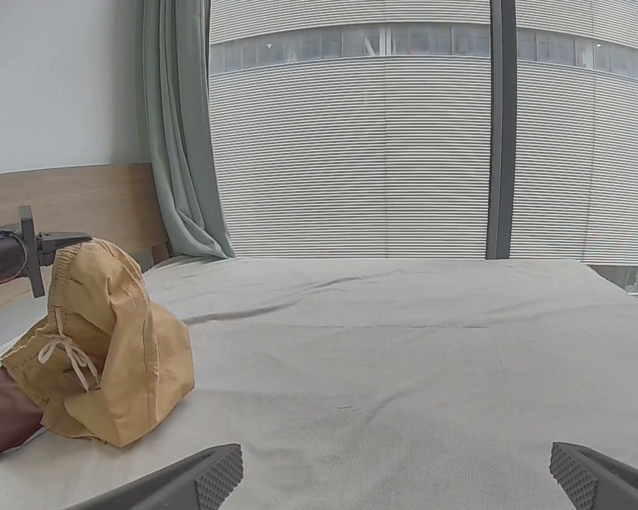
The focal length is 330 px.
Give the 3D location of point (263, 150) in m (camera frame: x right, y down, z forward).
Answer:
(-0.271, -0.490, 1.576)

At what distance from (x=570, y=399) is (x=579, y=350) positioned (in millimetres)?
193

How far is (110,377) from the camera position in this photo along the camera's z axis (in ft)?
1.433

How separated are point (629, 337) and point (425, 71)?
4.380ft

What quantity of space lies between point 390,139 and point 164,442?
4.573ft

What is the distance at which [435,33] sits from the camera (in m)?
1.308

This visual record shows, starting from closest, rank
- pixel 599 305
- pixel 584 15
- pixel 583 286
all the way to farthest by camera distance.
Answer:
pixel 599 305, pixel 583 286, pixel 584 15

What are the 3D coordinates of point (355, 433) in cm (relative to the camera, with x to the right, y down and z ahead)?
(4.6, 25.9, 44.5)

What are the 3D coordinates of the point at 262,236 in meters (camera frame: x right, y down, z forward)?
(-0.276, -0.089, 1.659)

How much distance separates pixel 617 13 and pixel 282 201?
1.887 meters

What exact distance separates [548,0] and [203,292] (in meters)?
1.899

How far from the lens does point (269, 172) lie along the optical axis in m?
1.591

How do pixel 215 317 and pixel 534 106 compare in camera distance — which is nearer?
pixel 215 317

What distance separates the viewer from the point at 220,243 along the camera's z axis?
1621 millimetres

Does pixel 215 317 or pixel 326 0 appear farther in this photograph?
pixel 326 0

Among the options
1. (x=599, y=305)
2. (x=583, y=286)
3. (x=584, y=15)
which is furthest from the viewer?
(x=584, y=15)

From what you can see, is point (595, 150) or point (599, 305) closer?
point (599, 305)

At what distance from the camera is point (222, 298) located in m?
1.064

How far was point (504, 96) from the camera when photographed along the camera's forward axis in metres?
1.195

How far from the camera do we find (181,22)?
1361 millimetres

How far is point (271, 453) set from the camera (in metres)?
0.430

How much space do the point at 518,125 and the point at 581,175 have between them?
1.244 ft

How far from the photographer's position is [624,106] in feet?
3.440
